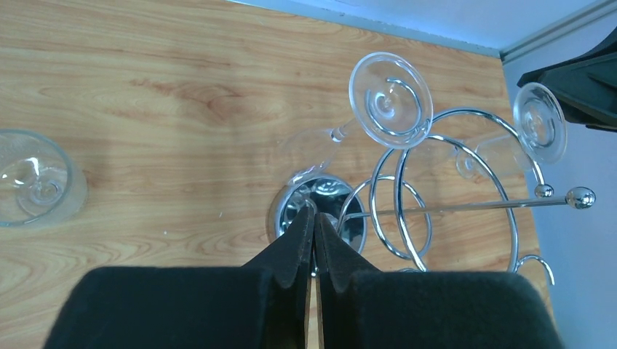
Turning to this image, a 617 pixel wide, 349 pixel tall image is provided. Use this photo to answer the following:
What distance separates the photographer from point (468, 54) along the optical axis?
0.679 metres

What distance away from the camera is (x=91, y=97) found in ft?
1.113

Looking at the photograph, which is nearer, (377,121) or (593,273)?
(377,121)

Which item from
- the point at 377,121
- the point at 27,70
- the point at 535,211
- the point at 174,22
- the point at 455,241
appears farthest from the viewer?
the point at 535,211

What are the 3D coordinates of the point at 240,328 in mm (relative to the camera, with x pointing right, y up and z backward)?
(-7, -15, -31)

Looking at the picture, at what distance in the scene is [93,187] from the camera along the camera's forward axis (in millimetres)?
328

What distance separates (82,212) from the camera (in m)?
0.320

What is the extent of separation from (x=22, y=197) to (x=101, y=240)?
78 mm

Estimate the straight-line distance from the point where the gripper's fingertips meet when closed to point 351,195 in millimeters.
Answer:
304

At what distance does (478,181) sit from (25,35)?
712mm

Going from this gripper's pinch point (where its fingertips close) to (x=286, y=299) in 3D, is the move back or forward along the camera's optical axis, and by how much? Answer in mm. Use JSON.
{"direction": "back", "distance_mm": 106}

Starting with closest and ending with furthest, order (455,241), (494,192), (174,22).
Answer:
(174,22), (455,241), (494,192)

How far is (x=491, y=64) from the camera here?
0.716 metres

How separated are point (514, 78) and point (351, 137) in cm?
54.0

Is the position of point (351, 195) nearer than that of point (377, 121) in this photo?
No

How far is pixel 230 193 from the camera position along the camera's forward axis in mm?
393

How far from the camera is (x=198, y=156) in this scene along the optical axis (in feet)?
1.254

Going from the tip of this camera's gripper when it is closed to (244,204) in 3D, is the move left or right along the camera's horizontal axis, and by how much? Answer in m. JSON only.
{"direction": "left", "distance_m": 0.088}

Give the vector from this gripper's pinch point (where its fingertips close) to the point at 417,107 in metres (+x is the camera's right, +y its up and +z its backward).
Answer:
(0.070, 0.066, -0.062)

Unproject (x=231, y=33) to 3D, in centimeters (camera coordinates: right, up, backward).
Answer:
(-11.3, 19.7, -42.8)

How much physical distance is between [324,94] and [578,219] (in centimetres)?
63.1

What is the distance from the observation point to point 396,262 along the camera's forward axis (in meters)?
0.498

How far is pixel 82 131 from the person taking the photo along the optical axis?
0.330m

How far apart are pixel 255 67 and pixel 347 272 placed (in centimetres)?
41.0

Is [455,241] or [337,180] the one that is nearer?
[337,180]

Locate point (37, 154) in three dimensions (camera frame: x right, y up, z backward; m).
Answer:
(-0.246, 0.021, -0.276)

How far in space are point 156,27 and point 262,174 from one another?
22.2 centimetres
